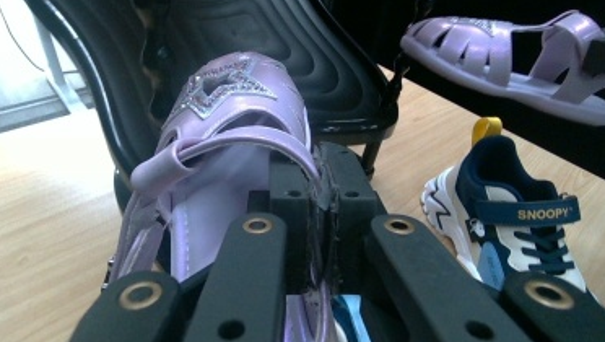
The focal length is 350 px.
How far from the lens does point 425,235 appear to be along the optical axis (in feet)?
0.246

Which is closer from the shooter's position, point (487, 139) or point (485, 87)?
point (485, 87)

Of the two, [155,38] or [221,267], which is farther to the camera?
[155,38]

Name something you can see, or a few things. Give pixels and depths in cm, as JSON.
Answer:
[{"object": "purple sandal", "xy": [218, 170], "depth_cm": 11.9}]

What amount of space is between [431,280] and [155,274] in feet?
0.162

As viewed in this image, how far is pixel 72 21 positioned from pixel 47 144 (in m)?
0.211

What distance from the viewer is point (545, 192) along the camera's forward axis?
0.322m

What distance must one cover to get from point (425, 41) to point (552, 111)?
11.7 cm

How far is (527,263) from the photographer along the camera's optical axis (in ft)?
0.977

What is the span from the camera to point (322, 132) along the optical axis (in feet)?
1.003

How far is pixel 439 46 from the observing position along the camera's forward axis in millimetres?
273

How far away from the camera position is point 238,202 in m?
0.122

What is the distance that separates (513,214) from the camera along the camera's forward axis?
303mm

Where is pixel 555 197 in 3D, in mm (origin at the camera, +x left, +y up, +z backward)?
(-218, -23, -314)

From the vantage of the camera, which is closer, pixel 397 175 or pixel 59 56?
pixel 397 175

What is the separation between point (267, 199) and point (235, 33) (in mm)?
272

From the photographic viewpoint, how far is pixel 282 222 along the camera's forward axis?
78 mm

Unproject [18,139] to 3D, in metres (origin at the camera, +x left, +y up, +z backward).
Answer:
(0.334, 0.037, -0.395)
